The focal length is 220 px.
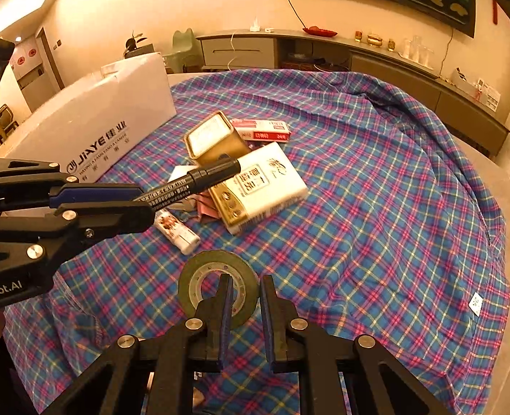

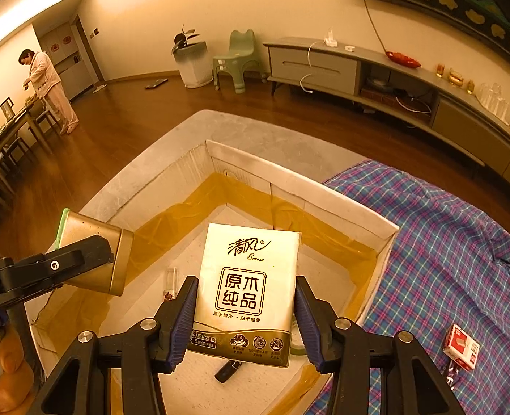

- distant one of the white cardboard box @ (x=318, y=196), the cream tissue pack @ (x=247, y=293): The white cardboard box
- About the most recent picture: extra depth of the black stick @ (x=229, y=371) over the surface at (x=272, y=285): 0.08 m
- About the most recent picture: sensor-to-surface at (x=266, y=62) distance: 1.61 m
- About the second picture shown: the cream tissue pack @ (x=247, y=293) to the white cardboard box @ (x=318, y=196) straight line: 0.12 m
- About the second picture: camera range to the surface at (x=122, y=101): 2.24 m
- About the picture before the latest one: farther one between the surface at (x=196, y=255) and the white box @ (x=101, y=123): The white box @ (x=101, y=123)
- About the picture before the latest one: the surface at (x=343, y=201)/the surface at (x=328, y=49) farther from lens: The surface at (x=328, y=49)
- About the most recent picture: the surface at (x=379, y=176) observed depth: 0.33 m
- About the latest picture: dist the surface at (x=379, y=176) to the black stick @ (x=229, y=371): 0.35 m
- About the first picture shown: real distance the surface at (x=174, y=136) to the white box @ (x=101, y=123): 0.11 m
